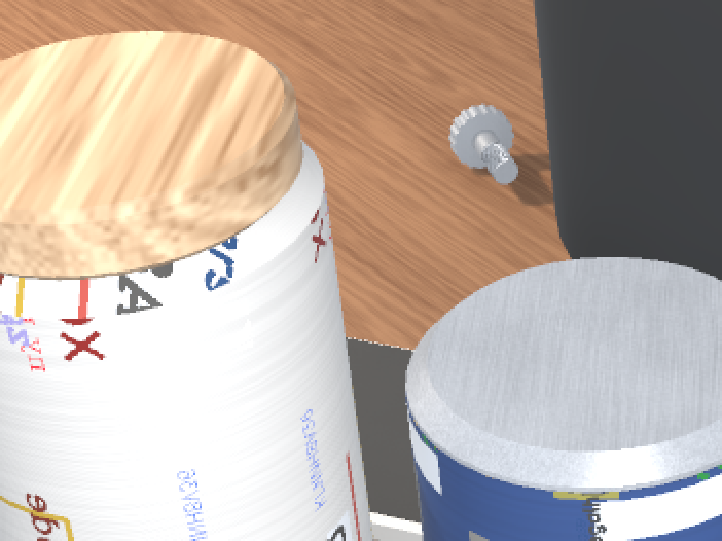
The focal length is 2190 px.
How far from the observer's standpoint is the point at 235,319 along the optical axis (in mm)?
410

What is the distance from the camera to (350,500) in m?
0.457

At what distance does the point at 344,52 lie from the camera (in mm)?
751

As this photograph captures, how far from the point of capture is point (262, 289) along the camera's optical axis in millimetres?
412

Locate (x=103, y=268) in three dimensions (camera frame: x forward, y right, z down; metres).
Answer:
(0.399, -0.046, 0.000)

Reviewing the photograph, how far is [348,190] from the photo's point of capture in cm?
67.0

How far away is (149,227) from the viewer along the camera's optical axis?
1.302 feet

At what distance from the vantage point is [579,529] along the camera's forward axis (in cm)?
34.6

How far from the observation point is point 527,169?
669 mm

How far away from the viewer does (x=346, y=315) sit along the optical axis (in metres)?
0.610
